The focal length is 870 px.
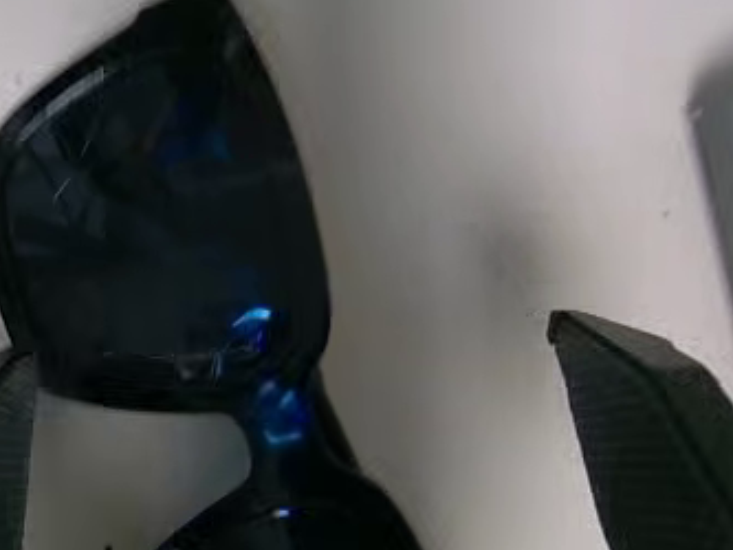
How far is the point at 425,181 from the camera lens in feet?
0.566

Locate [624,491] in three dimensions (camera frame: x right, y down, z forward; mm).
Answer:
(31, 26, 110)

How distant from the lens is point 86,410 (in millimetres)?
139

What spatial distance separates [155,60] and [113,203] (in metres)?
0.025

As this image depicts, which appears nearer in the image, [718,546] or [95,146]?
[718,546]

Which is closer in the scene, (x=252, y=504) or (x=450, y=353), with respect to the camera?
(x=252, y=504)

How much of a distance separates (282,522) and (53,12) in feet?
0.324

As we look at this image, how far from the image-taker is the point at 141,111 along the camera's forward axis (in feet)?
0.456

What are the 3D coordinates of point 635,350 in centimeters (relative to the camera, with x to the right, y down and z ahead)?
(3.3, 1.0, 11.4)

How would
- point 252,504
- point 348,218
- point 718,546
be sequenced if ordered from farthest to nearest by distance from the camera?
point 348,218, point 252,504, point 718,546

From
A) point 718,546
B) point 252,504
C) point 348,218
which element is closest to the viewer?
point 718,546

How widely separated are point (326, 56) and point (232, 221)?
1.88 inches

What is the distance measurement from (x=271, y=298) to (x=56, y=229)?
0.121ft

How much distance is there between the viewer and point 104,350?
0.447 ft

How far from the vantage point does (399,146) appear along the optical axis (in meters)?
0.172

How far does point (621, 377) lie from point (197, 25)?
3.46 inches

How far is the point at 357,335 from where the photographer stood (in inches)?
6.32

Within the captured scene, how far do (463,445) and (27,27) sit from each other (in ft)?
0.361

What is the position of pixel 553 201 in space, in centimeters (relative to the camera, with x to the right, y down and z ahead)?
(3.7, -1.5, 18.2)

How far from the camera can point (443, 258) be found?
0.170 meters

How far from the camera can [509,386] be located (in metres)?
0.170

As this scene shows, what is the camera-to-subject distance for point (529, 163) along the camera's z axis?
18.2cm
